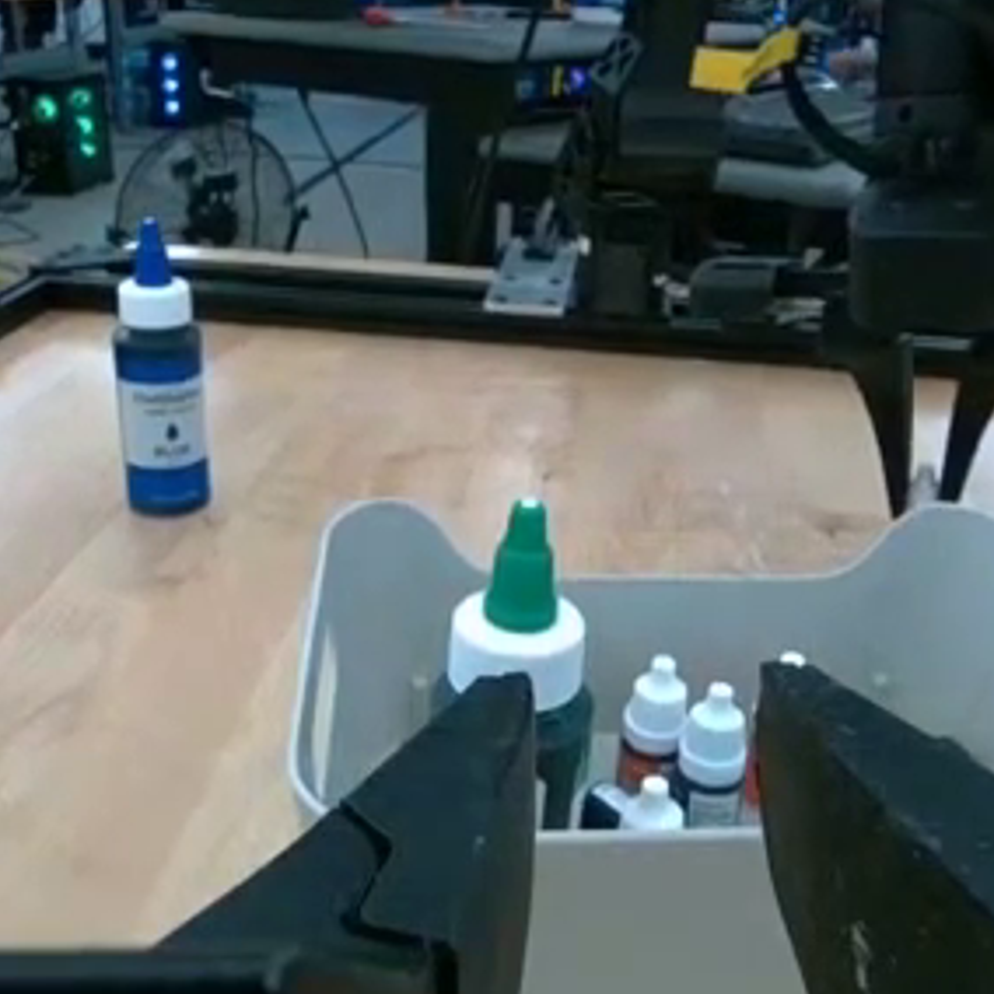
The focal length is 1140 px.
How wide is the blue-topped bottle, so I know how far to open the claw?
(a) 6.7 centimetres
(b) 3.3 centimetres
b
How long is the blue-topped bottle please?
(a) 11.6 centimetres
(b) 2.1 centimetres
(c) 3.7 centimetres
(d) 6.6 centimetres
a
